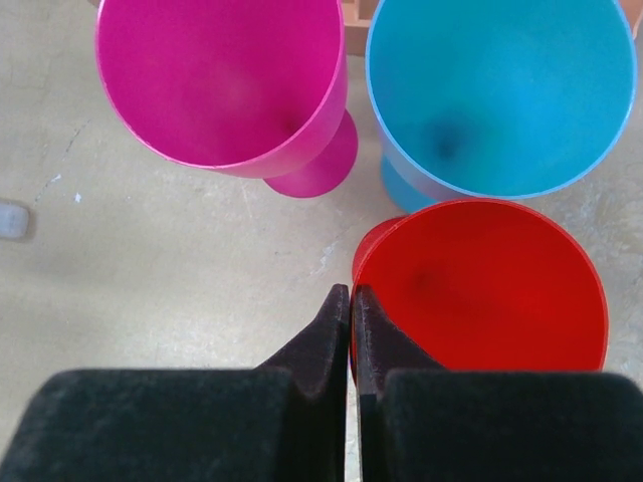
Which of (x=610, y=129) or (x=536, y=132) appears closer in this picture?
(x=610, y=129)

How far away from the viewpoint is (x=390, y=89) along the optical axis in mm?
174

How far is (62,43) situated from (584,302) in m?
0.374

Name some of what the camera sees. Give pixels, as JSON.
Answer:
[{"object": "red glass", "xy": [480, 287]}]

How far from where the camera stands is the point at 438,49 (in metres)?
0.177

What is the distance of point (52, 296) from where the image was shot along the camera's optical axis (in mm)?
335

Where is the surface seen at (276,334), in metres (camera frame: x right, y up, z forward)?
(-0.031, -0.067, 0.312)

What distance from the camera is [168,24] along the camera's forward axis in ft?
0.564

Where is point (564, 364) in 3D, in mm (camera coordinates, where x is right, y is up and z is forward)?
(77, -39, 132)

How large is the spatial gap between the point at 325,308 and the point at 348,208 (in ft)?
0.631

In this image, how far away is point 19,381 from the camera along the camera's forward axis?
34.0 centimetres

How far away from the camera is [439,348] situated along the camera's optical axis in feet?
0.522

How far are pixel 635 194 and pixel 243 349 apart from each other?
29.1cm

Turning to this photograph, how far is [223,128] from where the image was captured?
219mm

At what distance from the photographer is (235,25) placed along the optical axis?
0.632 ft

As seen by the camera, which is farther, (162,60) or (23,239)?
(23,239)

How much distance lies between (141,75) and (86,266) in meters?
0.211

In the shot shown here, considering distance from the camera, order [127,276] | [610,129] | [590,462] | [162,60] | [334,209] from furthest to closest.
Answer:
[127,276]
[334,209]
[162,60]
[610,129]
[590,462]
